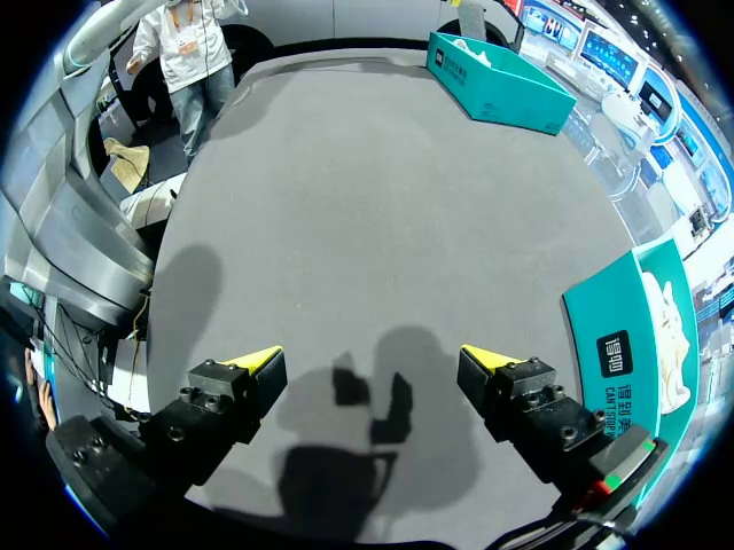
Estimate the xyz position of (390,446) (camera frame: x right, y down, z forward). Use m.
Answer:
(0.019, 0.189, 0.200)

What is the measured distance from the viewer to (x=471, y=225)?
1.039 ft

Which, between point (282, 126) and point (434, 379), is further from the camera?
point (282, 126)

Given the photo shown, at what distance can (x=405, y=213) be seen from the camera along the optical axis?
1.053ft

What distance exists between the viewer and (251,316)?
25.6cm

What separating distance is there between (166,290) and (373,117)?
480 millimetres

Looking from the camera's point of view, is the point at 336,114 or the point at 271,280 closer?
the point at 271,280

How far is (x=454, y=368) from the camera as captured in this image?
23.7 centimetres

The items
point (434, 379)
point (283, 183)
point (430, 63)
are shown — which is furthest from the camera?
point (430, 63)

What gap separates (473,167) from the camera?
369 millimetres

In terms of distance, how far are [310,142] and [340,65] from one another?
0.452 metres

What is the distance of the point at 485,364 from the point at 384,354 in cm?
16.9

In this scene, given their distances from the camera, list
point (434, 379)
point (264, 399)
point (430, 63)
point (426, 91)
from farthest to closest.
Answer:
1. point (430, 63)
2. point (426, 91)
3. point (434, 379)
4. point (264, 399)

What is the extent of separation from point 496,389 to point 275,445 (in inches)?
9.58

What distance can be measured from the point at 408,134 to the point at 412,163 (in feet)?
0.278

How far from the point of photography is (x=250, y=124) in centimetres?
42.4

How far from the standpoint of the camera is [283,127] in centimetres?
41.0

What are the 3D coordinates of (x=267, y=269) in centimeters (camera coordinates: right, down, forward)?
(-12.9, 0.7, 28.2)

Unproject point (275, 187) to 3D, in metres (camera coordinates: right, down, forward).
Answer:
(-0.147, -0.118, 0.340)

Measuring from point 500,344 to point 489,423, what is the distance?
0.670 feet

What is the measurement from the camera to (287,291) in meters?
0.271

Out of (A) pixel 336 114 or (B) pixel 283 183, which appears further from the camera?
(A) pixel 336 114

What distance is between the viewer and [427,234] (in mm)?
308
